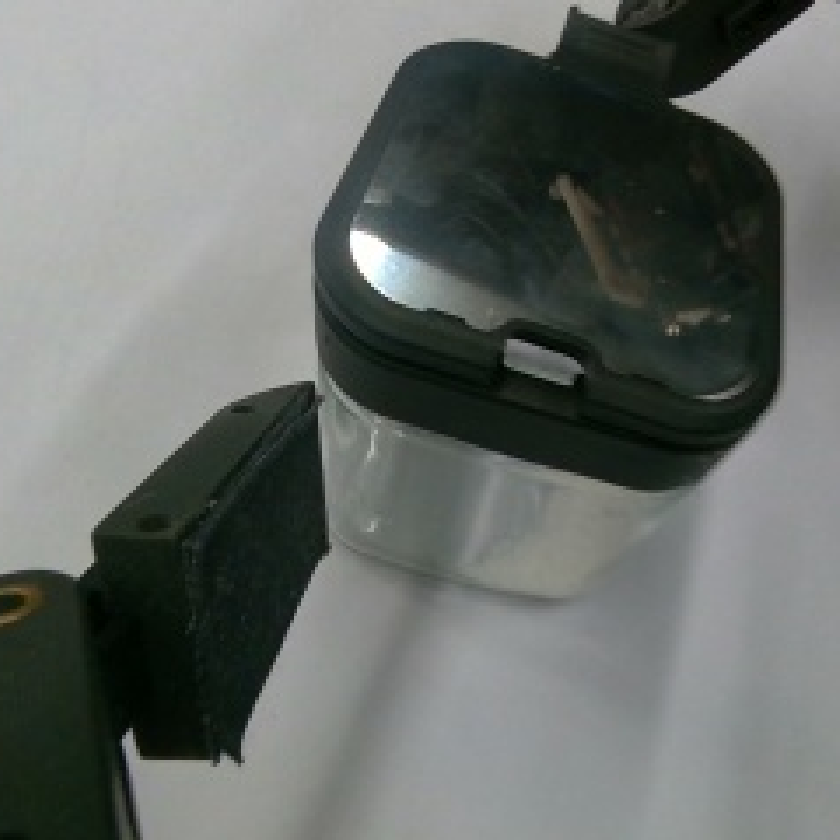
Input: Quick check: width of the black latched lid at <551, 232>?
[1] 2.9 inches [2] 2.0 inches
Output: [1]
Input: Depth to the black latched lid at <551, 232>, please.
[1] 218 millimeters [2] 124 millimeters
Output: [2]
